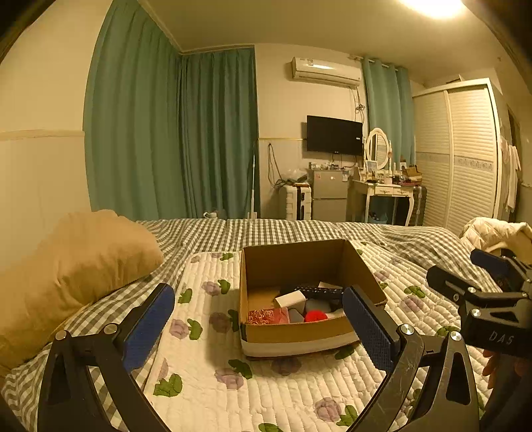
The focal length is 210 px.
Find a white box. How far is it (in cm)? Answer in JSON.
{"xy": [290, 299], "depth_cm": 34.7}
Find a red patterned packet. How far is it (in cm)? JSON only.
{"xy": [266, 315], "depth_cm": 31.6}
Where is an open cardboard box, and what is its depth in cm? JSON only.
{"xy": [292, 332], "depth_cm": 24.3}
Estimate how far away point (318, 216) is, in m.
2.105
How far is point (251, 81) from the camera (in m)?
2.025
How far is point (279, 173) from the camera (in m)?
2.341
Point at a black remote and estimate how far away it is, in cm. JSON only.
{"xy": [321, 292], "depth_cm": 35.9}
